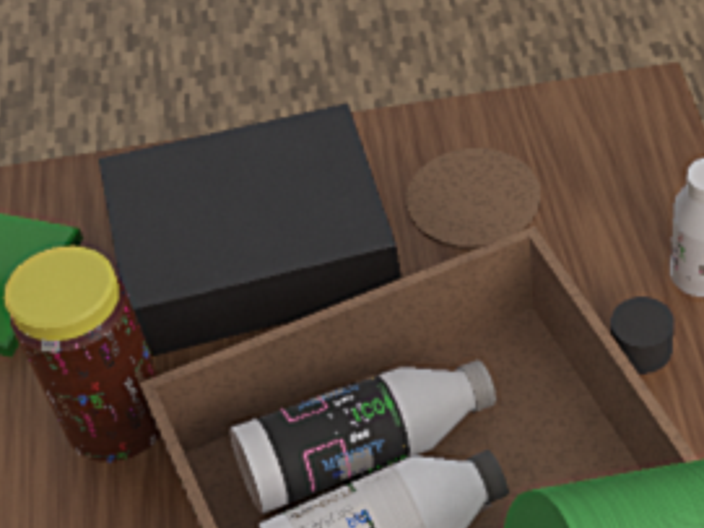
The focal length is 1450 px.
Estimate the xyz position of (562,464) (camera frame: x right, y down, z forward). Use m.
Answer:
(0.129, 0.124, 0.891)

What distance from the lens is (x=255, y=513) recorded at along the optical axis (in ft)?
2.948

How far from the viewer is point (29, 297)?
85.2cm

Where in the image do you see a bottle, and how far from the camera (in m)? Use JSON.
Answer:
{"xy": [354, 430], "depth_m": 0.861}

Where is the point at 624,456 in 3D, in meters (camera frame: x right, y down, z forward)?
(0.168, 0.120, 0.889)

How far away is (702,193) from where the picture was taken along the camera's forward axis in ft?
2.964

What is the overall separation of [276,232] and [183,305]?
0.077 m

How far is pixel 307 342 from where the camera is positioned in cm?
90.7

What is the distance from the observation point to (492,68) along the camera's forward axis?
2064mm

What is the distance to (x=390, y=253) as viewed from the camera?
38.11 inches

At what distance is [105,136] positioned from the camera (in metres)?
2.060

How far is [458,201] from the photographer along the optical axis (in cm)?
104.5
